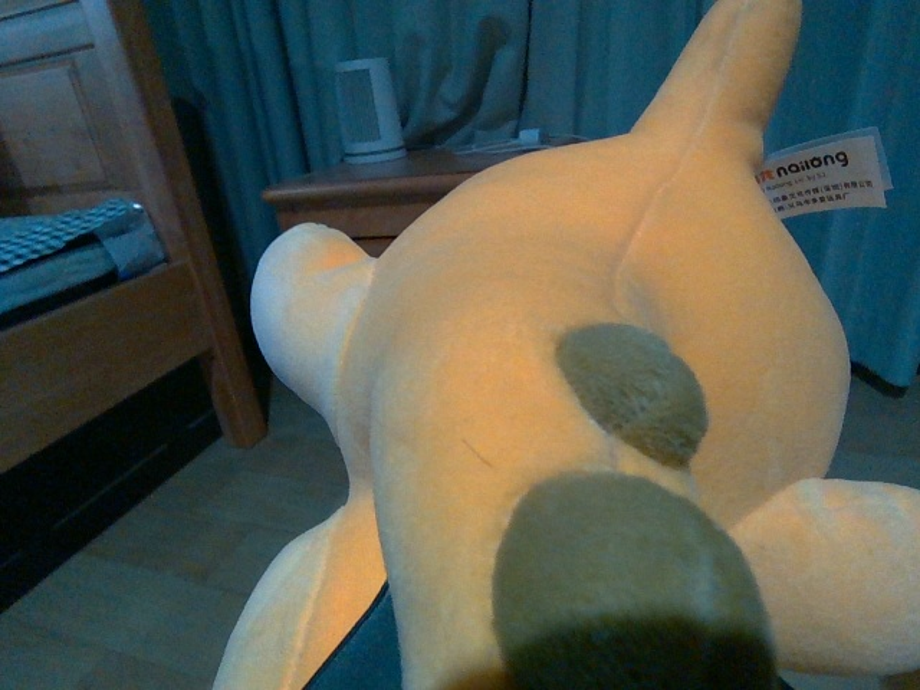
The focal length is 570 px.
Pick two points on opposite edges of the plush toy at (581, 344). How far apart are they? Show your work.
True span ≈ 15.4 cm
Edge pixels: (262, 346), (844, 343)
Span in the image = √((844 − 262)² + (346 − 343)²) = 582 px
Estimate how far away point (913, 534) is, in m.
0.095
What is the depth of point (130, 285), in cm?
88.6
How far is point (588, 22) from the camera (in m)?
0.968
